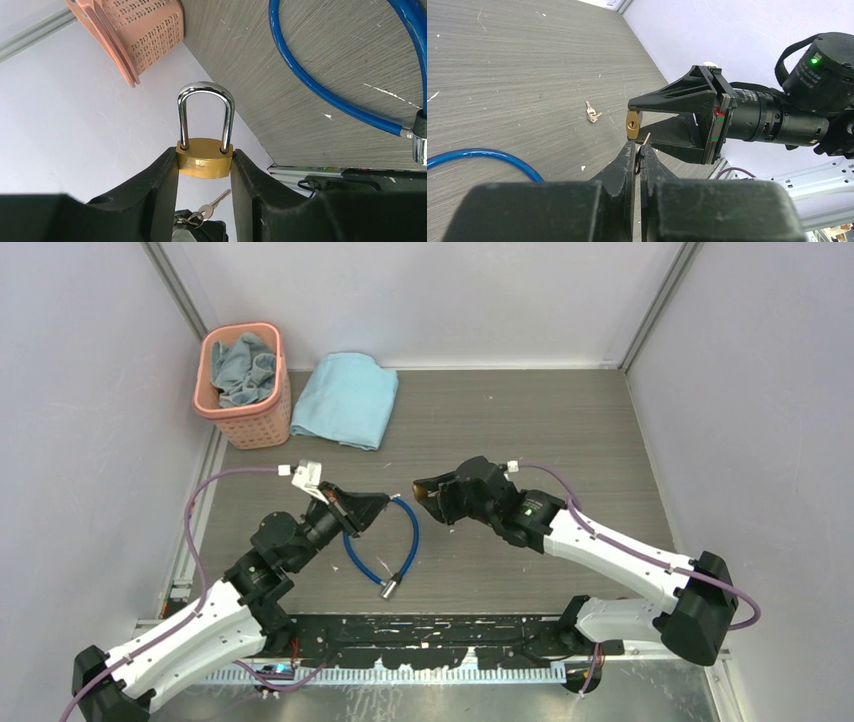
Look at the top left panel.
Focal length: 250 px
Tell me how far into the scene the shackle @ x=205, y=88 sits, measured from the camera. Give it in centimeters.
11.5
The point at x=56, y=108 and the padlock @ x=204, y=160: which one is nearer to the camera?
padlock @ x=204, y=160
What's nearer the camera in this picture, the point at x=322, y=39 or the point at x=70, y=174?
point at x=322, y=39
